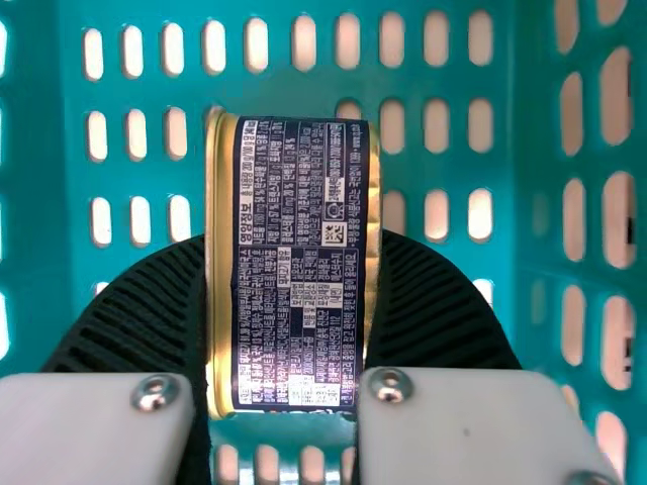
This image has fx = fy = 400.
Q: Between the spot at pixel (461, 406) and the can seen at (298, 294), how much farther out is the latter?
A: 1.7 inches
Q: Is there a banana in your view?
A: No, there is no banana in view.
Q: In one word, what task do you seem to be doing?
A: Grasping
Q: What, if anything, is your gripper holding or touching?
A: A dark-labelled can with gold ends
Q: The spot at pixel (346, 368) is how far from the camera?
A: 4.3 inches
